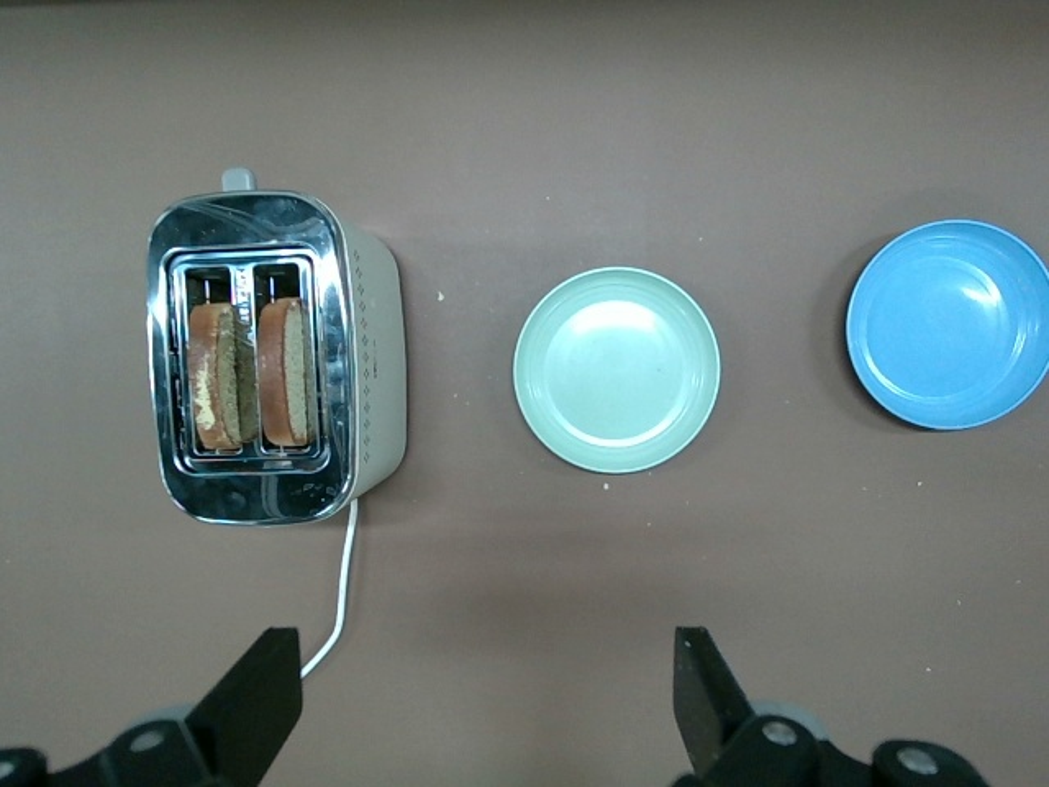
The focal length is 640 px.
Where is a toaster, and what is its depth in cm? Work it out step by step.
Position in the image: (241, 246)
Opposite edges: (268, 190), (286, 524)
Apparent size = √((286 - 268)² + (524 - 190)²) = 334 px
Physical size ≈ 24.6 cm
Depth = focal length × physical size / apparent size = 640 × 24.6 / 334 = 47.1 cm
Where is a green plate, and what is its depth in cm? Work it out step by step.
Position in the image: (617, 361)
Opposite edges: (513, 370), (718, 370)
Apparent size = 718 - 513 = 205 px
Physical size ≈ 19.7 cm
Depth = focal length × physical size / apparent size = 640 × 19.7 / 205 = 61.5 cm
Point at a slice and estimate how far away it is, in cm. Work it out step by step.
Position in the image: (286, 364)
Opposite edges: (282, 299), (288, 446)
Apparent size = √((288 - 282)² + (446 - 299)²) = 147 px
Physical size ≈ 10.2 cm
Depth = focal length × physical size / apparent size = 640 × 10.2 / 147 = 44.4 cm
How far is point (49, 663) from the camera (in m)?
0.683
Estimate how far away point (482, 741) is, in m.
0.667
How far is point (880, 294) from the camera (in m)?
0.607
